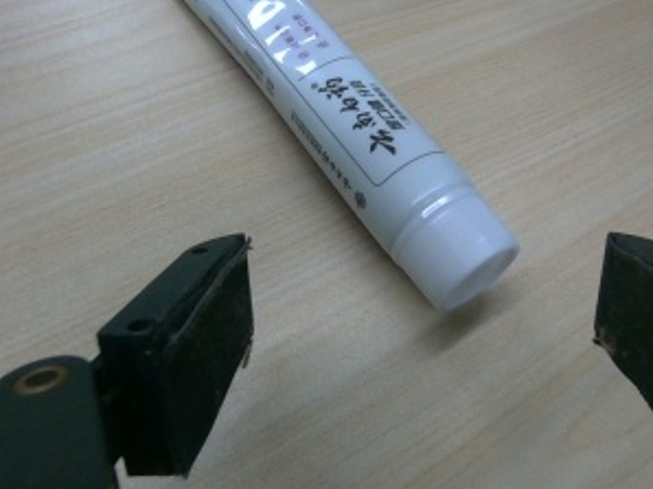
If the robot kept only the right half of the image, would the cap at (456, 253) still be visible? yes
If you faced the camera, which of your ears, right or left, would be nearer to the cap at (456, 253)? left
